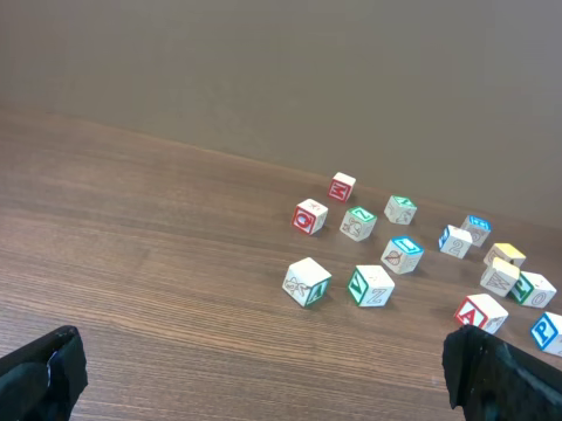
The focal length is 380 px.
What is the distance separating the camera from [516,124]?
59.1 centimetres

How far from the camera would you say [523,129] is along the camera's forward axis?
594 millimetres

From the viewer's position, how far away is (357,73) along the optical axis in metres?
0.55

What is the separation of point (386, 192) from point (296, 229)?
9.50 inches

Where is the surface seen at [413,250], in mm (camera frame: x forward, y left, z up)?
(433, -150, -46)

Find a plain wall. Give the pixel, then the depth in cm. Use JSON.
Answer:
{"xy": [246, 59], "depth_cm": 54.0}

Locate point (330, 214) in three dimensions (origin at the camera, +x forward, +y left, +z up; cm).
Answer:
(52.1, -6.7, -0.6)

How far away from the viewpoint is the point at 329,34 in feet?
1.72

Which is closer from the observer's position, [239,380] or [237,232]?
[239,380]

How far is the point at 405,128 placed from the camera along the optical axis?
23.37 inches

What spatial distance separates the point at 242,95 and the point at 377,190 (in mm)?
266

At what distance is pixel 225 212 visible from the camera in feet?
1.51

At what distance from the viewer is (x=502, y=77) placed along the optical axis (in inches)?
21.86

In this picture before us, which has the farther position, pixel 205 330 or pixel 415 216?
pixel 415 216

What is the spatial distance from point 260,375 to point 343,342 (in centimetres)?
8.6

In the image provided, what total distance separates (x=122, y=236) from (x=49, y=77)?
338 mm

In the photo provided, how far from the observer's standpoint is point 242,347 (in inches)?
11.71

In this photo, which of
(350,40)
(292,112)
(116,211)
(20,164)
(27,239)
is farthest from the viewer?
(292,112)
